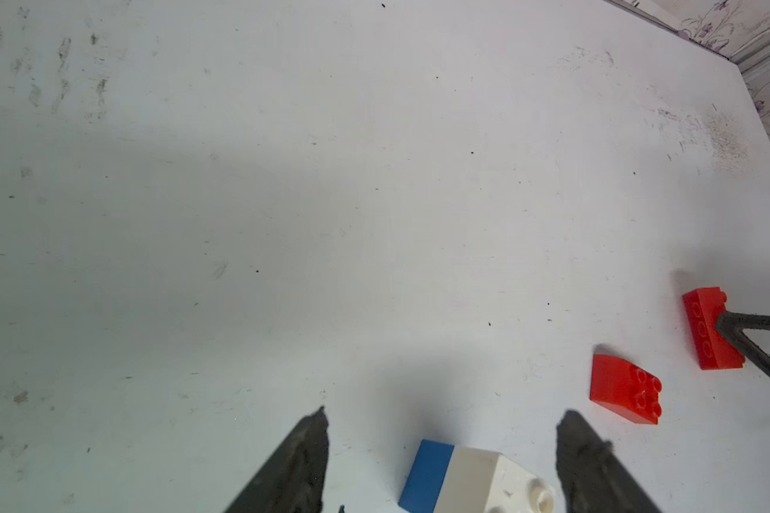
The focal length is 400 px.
The lateral correction needed for the white lego brick at (495, 506) is to the right.
The approach depth from the fingertips to the white lego brick at (495, 506) is about 2.8 centimeters.
